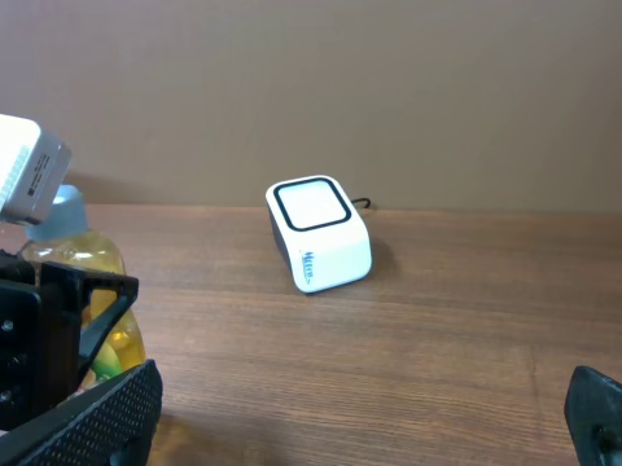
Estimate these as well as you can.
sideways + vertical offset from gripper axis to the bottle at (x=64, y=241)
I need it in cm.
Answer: left by 17.2 centimetres, then down by 3.3 centimetres
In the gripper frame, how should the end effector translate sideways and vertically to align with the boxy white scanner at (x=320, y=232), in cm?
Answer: left by 4.7 centimetres, then down by 11.2 centimetres
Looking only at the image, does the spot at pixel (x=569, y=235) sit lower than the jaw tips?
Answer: no
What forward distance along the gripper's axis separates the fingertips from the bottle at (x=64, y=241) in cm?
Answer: around 14.2 centimetres
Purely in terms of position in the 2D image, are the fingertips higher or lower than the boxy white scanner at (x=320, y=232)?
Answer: lower
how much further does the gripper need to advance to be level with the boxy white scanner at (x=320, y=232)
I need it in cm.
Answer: around 32.9 centimetres
